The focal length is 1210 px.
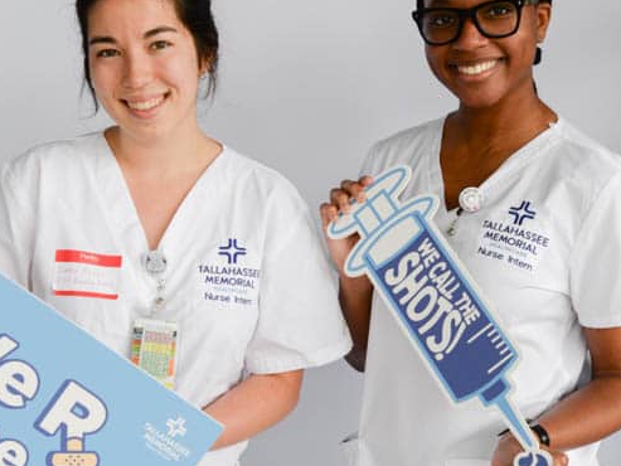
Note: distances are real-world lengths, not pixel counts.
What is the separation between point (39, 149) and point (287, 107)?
2.61 ft

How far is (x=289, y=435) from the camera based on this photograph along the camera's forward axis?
2584 millimetres

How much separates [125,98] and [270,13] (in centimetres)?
85

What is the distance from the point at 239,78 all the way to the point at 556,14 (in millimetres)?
671

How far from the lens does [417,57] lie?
2561 millimetres

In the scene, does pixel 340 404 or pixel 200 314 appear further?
pixel 340 404

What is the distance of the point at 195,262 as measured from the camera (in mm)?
1827

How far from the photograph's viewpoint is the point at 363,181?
1818 mm

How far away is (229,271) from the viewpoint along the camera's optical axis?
1.83 meters

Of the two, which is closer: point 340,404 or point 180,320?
point 180,320

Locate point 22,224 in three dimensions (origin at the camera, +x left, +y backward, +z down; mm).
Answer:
(435, -1818, -12)

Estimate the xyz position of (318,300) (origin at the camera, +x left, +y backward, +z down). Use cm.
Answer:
(-1, -187, 10)

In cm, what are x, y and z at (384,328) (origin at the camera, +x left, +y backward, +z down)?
(-12, -193, 15)

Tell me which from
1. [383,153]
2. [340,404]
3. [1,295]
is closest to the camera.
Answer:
[1,295]

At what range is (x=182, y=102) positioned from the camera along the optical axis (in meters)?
1.79

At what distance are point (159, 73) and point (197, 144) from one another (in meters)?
0.15

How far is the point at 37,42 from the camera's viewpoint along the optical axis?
254 cm

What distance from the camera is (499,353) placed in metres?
1.66

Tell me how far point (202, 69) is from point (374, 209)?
0.34m

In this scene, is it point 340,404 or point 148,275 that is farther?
point 340,404

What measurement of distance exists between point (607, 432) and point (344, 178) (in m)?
0.96

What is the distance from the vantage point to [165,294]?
1.81 metres

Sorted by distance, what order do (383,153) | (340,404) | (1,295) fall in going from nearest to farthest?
(1,295), (383,153), (340,404)
